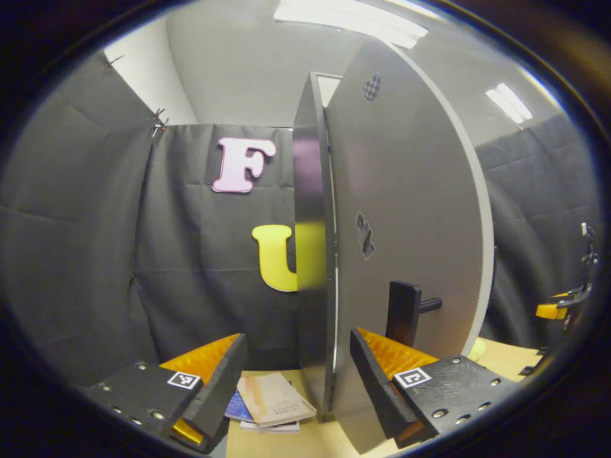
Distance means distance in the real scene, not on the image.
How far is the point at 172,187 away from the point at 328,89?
0.754 metres

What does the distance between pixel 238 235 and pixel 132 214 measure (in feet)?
1.620

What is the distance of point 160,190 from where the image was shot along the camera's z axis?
0.718 meters

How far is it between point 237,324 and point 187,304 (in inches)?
9.17

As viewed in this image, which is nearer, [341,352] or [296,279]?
[341,352]

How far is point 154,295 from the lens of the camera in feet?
2.136

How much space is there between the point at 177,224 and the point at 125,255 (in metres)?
0.275

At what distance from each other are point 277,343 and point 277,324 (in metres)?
0.113

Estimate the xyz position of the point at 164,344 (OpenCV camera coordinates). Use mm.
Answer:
(-635, 603, 617)

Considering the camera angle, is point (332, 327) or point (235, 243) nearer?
point (332, 327)

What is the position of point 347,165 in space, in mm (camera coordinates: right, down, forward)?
(79, -134, 359)

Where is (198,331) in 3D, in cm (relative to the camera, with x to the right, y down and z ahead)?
(-45.7, 50.4, 68.8)

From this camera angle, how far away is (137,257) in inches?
25.65

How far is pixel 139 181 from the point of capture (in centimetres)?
66.6

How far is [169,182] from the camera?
73.5 cm

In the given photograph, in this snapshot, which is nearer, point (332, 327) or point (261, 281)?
point (332, 327)

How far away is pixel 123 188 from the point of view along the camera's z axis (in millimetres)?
565

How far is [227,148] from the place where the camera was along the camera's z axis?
81.5cm

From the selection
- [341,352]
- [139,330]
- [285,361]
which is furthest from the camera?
[285,361]

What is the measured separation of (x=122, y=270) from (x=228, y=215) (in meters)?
0.523

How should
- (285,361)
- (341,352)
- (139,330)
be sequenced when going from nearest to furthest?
(341,352) < (139,330) < (285,361)

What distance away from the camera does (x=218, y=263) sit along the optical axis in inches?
29.83

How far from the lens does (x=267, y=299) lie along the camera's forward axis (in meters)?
0.784
